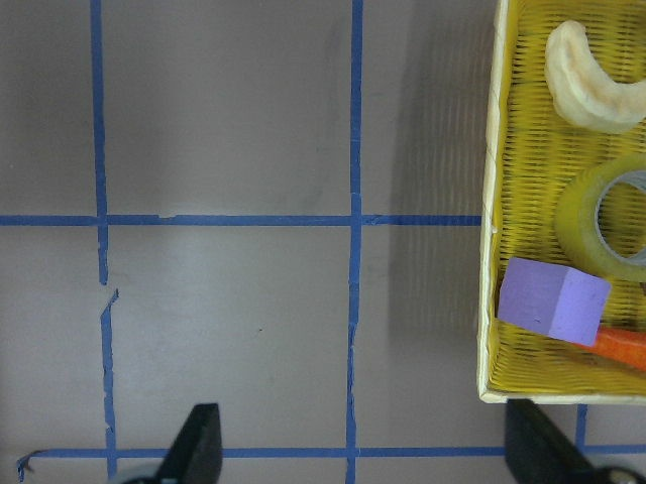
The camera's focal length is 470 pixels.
To center the tape at (581, 241) on the tool axis, the gripper moves 20.7 centimeters right and 3.4 centimeters up.
For the fingertips to be even with the tape at (581, 241), the arm must advance 25.0 centimeters.
